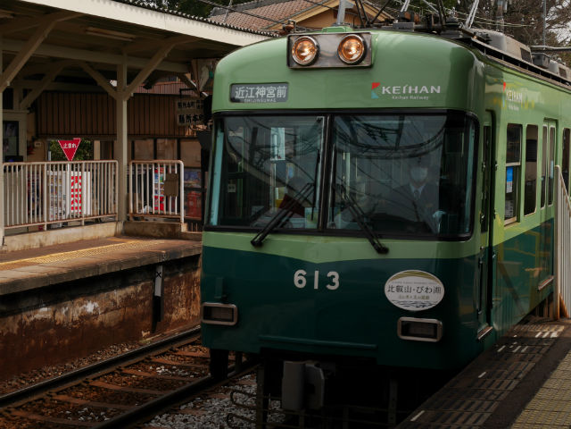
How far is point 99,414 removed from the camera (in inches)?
337

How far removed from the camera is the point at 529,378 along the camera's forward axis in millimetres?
6195

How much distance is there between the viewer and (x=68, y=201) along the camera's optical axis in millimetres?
13648

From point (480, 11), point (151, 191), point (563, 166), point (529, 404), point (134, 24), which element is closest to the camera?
point (529, 404)

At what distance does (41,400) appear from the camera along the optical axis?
8883 millimetres

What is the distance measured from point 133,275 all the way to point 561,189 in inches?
233

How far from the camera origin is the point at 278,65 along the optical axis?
6.53m

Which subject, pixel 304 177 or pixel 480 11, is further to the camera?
pixel 480 11

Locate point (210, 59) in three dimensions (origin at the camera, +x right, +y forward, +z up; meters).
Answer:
(-1.44, 16.75, 2.95)

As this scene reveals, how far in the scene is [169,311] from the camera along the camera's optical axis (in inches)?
501

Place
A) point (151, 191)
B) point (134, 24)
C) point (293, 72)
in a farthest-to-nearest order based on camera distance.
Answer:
point (151, 191)
point (134, 24)
point (293, 72)

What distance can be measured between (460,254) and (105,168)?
31.6ft

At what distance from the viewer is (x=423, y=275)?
599 cm

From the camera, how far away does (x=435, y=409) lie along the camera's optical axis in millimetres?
5402

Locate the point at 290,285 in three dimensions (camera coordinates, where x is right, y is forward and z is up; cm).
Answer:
(4, 629, -51)

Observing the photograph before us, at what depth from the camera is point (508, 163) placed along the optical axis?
7.32 m

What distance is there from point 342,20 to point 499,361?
4.32 metres

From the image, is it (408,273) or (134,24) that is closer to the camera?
(408,273)

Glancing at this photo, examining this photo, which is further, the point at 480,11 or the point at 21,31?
the point at 480,11

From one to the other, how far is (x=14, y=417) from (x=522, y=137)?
5.38m

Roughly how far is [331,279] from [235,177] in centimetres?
111

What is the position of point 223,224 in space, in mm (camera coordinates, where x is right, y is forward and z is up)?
(-468, 6633, -77)

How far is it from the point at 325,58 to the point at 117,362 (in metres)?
5.31
